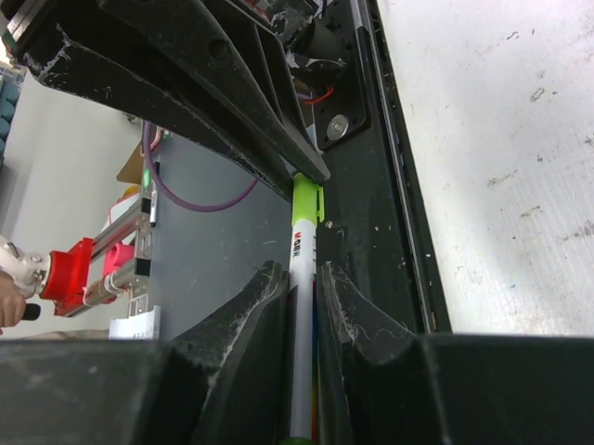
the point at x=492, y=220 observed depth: 30 cm
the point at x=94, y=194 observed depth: 257 cm
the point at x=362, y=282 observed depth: 37 cm
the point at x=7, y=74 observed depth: 255 cm
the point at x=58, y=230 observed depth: 237 cm
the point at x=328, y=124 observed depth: 45 cm
